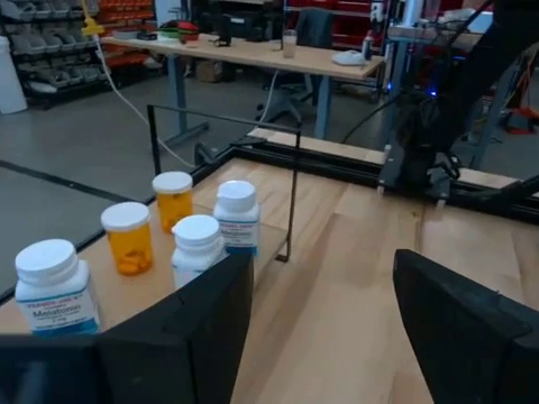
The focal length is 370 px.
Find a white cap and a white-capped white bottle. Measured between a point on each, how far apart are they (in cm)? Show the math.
White cap: at (126, 214), depth ~ 35.9 cm
White-capped white bottle: at (200, 253), depth ~ 31.7 cm
Offset across the image ~ 9.1 cm
Depth offset = 35.9 - 31.7 = 4.2 cm
Distance = sqrt(offset across the image**2 + depth offset**2) = sqrt(9.1**2 + 4.2**2) = 10.0 cm
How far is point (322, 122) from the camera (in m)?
2.573
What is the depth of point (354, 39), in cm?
379.8
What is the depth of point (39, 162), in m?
2.520
